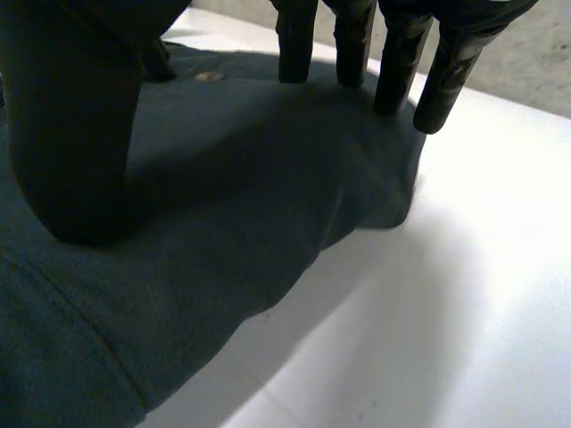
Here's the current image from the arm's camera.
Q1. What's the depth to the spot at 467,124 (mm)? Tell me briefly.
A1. 382 mm, roughly.

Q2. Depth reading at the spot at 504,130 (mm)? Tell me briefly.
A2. Its depth is about 383 mm.

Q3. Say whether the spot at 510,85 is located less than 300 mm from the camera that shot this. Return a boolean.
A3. False

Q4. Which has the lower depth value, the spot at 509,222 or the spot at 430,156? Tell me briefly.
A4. Closer: the spot at 509,222

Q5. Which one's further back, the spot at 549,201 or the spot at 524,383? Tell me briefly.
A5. The spot at 549,201.

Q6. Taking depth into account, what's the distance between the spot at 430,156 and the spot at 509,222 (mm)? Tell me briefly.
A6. Straight line: 90 mm.

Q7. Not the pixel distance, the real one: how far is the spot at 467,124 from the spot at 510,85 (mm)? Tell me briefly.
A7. That's roughly 185 mm.

